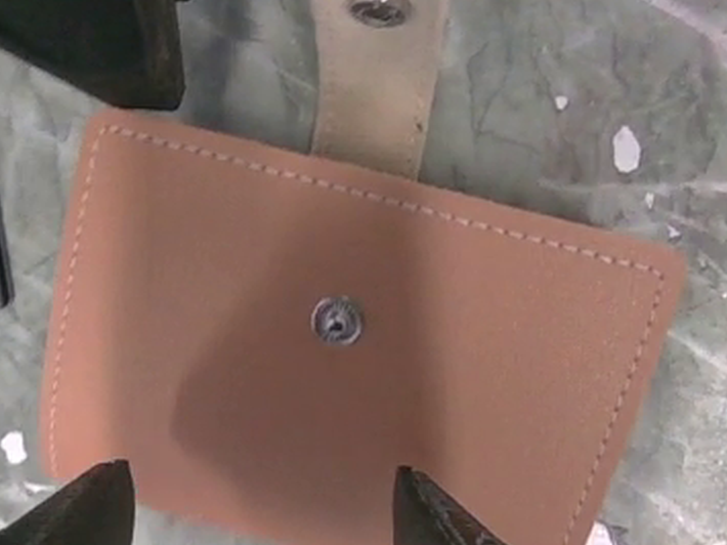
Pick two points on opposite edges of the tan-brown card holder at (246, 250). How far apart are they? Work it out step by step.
True span ~ 10.4 cm
Opposite edges: (56, 287), (626, 436)
Span in the image = sqrt((626 - 56)**2 + (436 - 287)**2) = 589 px
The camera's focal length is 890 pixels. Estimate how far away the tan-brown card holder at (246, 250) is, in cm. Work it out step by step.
Depth = focal length * true span / span in the image = 890 * 10.4 / 589 = 15.7 cm
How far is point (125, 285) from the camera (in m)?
0.16
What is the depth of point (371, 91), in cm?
17.2
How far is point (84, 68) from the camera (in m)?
0.14
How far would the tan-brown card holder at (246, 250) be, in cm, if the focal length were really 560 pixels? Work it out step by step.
Depth = focal length * true span / span in the image = 560 * 10.4 / 589 = 9.9 cm
